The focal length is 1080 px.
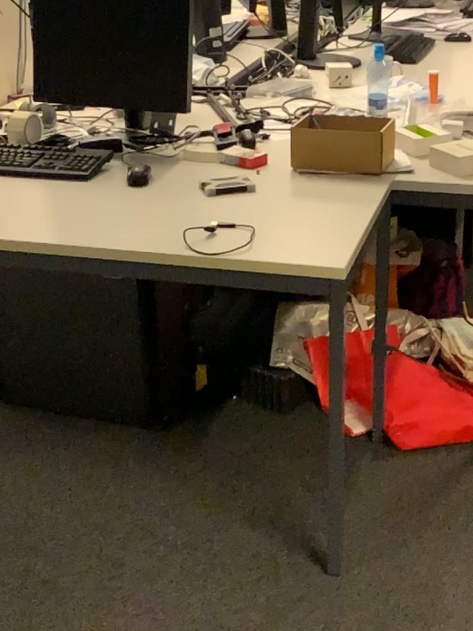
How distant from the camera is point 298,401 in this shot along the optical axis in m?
3.05

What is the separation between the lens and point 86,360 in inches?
117

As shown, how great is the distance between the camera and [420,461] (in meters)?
2.78

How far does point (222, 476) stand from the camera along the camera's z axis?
2749 mm

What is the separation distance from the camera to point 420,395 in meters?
2.95

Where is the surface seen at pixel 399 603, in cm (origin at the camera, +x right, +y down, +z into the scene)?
(34, 60, 228)

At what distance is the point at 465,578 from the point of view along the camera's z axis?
2349mm

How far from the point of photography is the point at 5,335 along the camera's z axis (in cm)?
306

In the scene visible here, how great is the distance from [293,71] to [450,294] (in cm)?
118

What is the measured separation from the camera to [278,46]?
401 centimetres

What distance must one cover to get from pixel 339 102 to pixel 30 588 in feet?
5.65

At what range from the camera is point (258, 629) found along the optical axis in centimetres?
223

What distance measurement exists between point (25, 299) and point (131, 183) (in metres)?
0.58

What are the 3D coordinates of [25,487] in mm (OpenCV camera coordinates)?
(-520, 422, 2735)

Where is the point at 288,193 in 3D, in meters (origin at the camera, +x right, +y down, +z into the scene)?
(0.12, -0.29, 2.51)
